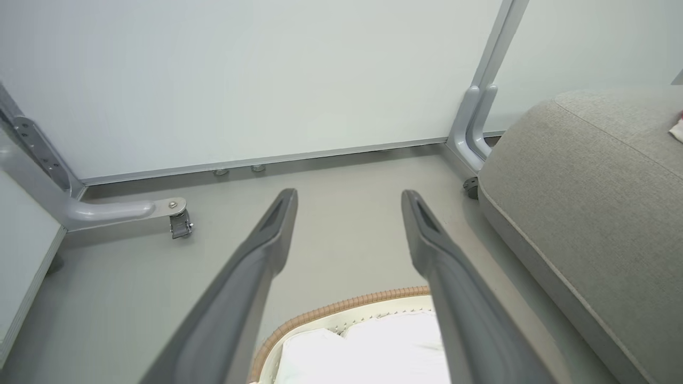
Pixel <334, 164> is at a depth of 0.763m.
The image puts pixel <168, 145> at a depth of 0.547m.
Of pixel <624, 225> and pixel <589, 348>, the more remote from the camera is pixel <589, 348>.
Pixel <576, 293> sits 0.400m from the camera.
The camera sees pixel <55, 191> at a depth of 0.417m.
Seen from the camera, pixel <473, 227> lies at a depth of 0.633m.
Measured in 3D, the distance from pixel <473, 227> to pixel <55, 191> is 0.842m.
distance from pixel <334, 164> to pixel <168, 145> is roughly 0.411m
